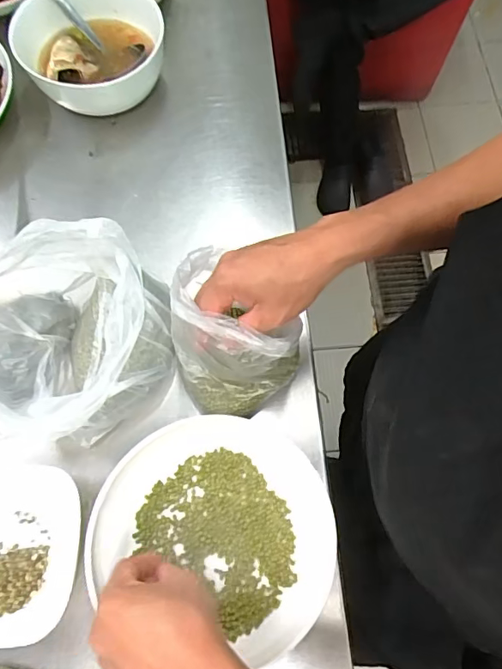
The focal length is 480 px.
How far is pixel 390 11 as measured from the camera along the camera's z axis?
3.589 feet

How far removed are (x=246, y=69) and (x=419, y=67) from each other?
4.171 feet

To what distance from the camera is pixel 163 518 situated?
0.474m

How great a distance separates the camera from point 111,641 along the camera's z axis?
0.339 metres

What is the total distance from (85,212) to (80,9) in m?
0.297

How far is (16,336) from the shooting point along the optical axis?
1.636ft

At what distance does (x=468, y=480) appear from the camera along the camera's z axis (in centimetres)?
26.2

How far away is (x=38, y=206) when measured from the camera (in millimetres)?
611

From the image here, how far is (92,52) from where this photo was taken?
65.7 cm

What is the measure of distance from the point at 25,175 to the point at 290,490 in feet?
1.654

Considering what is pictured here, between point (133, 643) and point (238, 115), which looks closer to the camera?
point (133, 643)

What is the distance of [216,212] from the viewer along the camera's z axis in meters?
0.619

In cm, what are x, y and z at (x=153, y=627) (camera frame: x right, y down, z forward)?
(-6.7, 20.4, 33.3)

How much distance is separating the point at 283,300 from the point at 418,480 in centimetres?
17.4

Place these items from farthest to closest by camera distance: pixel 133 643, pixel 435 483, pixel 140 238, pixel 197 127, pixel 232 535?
pixel 197 127 > pixel 140 238 > pixel 232 535 > pixel 133 643 > pixel 435 483

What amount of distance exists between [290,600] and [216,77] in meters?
0.663

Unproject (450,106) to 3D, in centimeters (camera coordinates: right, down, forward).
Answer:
(74.4, -84.1, 175.5)

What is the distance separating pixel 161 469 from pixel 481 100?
191.7 centimetres

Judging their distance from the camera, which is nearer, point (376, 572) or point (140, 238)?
point (376, 572)

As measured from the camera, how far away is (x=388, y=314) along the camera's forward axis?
1.453 m

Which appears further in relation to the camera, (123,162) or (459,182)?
(123,162)

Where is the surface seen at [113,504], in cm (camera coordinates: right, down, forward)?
(-13.1, 16.5, 46.7)

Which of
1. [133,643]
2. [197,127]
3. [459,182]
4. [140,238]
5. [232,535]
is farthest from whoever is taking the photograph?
[197,127]
